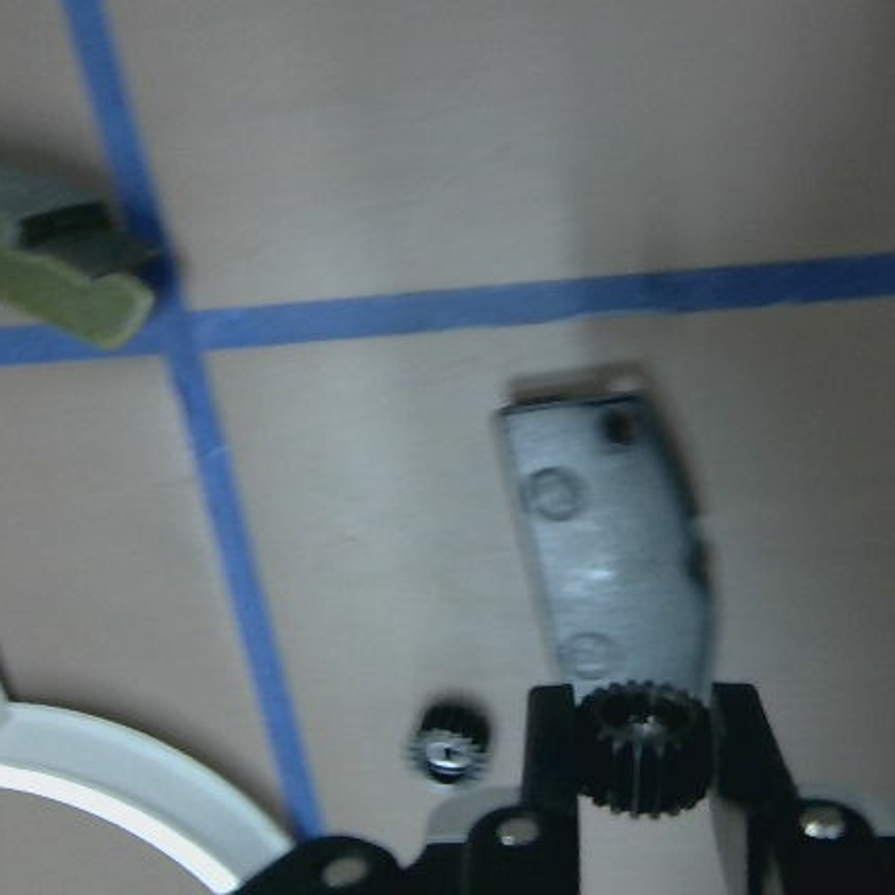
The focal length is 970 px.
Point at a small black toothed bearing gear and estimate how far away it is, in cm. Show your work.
Position in the image: (647, 743)
Edge pixels: (580, 749), (712, 749)
Apparent size = 712 - 580 = 132 px
Physical size ~ 1.9 cm
Depth = focal length * physical size / apparent size = 970 * 1.9 / 132 = 14.0 cm
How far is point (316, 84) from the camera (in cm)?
21.4
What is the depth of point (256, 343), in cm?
23.5
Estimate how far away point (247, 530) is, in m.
0.253
